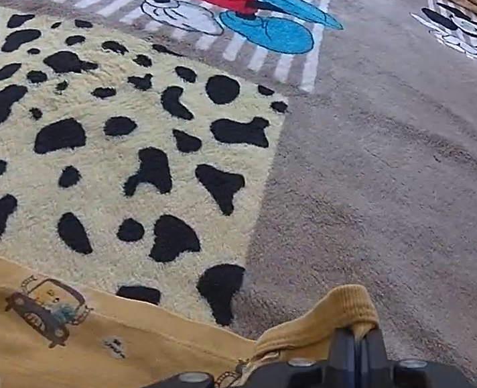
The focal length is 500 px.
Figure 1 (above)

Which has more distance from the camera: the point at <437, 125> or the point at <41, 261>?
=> The point at <437, 125>.
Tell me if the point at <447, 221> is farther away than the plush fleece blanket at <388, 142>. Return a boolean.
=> False
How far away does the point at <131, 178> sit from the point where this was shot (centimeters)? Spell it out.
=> Twenty-seven centimetres.
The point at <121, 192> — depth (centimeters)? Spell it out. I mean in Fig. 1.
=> Twenty-six centimetres.
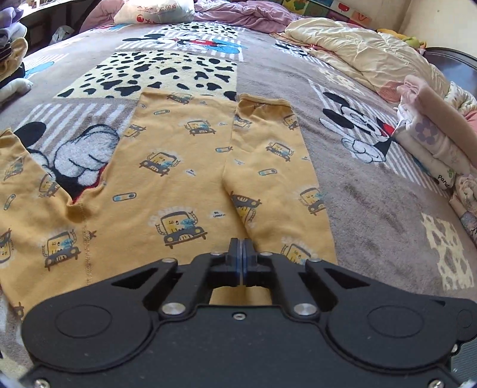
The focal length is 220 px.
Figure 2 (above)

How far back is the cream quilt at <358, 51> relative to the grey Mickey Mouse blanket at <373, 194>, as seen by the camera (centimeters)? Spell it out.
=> Thirty-nine centimetres.
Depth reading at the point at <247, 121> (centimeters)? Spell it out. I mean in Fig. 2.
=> Twenty-seven centimetres.
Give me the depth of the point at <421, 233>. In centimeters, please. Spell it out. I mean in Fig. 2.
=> Twenty-three centimetres.
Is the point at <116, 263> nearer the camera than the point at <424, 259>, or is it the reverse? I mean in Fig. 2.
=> The point at <116, 263>.
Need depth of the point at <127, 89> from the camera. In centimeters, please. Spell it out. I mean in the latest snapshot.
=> Twenty-eight centimetres.
